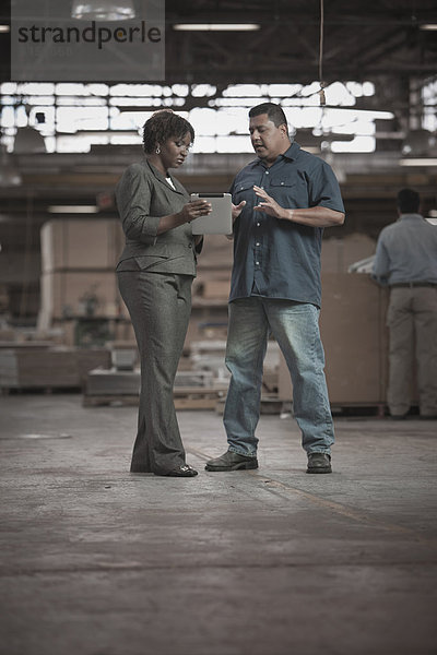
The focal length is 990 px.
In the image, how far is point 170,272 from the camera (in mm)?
4586

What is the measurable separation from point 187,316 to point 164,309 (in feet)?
0.61

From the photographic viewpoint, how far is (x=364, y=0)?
16.9m

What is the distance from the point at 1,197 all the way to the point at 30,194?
5.02 ft

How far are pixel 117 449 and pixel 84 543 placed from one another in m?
3.06

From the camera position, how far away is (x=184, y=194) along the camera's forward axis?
4797 millimetres

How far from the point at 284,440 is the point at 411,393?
2.16m

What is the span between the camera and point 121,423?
8203 mm

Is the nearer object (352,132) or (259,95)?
(352,132)

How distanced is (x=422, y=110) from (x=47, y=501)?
1871 centimetres

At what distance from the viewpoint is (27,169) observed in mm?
19891

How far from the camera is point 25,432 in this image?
746 cm

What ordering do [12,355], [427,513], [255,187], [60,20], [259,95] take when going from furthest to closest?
[259,95] → [12,355] → [60,20] → [255,187] → [427,513]

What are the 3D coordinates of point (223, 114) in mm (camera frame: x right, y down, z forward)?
(92, -4016, 18531)

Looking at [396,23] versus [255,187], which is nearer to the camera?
[255,187]

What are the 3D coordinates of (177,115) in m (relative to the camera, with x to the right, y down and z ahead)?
(-0.19, -1.01, 4.67)

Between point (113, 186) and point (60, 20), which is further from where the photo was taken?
point (113, 186)

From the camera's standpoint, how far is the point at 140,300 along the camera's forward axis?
4.59 metres

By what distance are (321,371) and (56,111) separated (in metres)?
14.6

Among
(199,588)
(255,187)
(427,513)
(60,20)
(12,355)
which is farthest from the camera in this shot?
(12,355)

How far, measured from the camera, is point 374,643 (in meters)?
1.97

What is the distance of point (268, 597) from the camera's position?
7.60 feet

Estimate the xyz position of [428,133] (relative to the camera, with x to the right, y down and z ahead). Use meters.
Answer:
(3.75, -3.46, 17.56)
